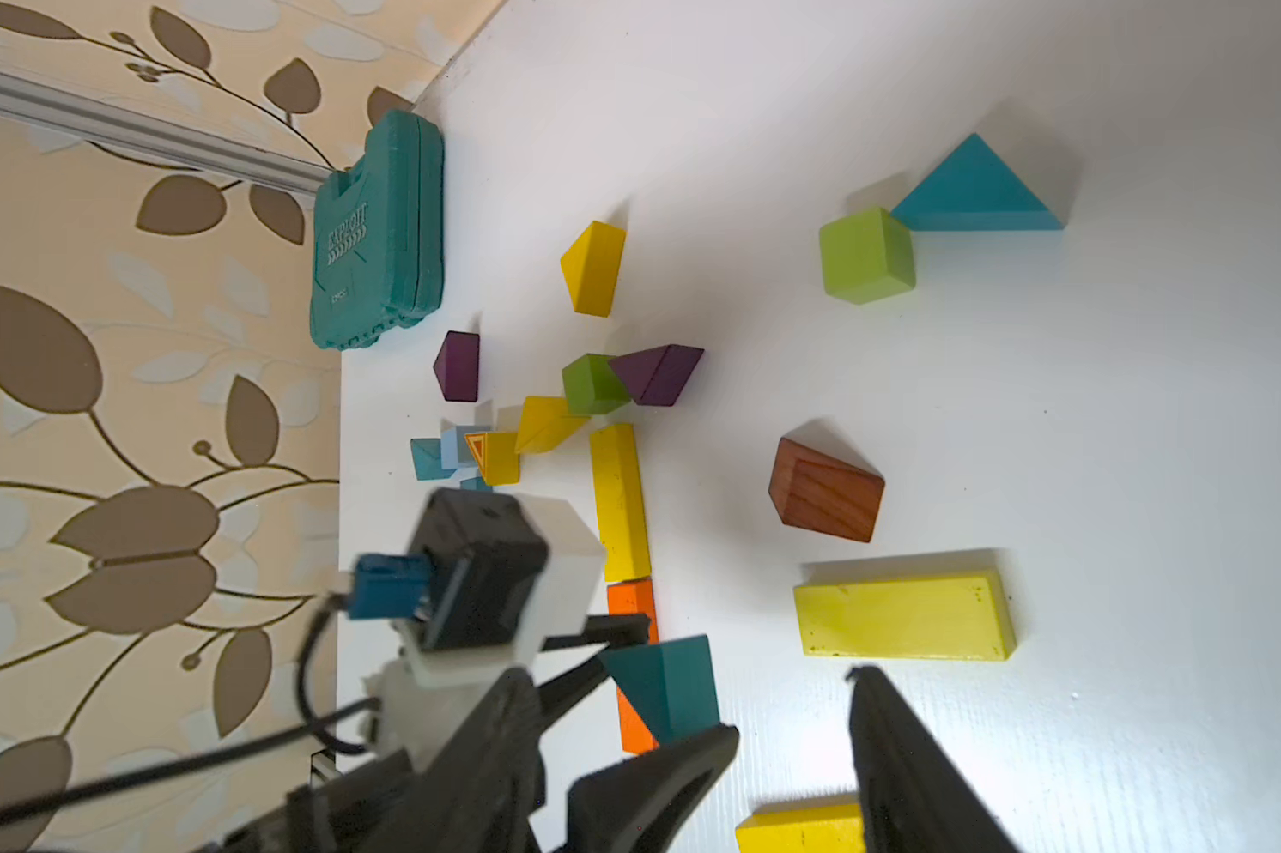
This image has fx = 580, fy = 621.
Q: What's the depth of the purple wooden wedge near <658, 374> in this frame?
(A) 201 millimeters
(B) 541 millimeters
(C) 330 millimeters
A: C
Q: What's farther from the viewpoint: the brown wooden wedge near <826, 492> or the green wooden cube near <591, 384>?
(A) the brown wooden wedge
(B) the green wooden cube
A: B
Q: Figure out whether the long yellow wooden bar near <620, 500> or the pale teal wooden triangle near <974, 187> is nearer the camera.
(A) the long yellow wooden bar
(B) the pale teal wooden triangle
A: B
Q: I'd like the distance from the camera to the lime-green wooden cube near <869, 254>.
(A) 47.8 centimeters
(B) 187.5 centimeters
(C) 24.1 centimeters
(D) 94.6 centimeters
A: C
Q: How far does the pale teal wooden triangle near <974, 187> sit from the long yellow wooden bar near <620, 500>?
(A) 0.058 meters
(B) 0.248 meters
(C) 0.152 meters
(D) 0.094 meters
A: B
